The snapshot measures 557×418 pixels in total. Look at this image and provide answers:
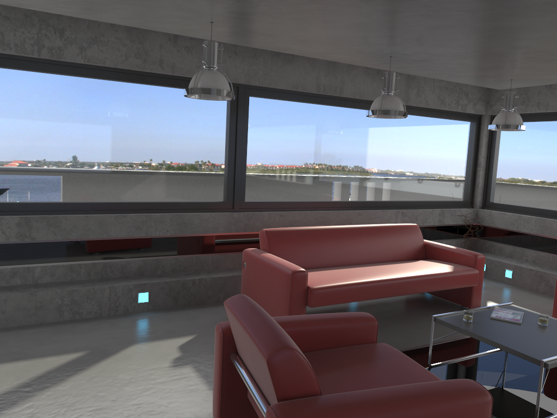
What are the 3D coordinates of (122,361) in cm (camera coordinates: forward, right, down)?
(378, -122, 120)

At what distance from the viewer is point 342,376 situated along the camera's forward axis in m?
2.59

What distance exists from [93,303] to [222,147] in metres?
2.22

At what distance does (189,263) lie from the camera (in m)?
5.47

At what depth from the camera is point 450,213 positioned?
747 centimetres

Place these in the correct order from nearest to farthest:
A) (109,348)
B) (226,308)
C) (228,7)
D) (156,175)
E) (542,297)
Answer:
(226,308), (228,7), (109,348), (156,175), (542,297)

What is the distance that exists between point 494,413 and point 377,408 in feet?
5.85

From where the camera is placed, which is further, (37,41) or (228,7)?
(37,41)

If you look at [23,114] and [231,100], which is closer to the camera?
[23,114]

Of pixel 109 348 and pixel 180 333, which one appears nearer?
pixel 109 348

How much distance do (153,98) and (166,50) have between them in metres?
0.52

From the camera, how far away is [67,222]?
479 cm

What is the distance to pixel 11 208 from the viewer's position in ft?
15.2

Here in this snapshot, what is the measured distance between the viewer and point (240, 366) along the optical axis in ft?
8.56

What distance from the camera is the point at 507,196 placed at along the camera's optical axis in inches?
295

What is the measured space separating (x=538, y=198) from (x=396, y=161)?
216cm

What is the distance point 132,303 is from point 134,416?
1982mm

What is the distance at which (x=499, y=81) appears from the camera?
5.62m

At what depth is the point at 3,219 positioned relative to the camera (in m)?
4.51

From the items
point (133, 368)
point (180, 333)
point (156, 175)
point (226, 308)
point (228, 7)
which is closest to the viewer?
point (226, 308)

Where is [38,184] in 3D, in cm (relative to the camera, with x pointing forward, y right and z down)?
(476, -236, -24)

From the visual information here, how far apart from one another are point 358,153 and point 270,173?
4.57ft

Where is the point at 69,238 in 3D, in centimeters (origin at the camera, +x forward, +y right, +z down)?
(482, -209, 30)
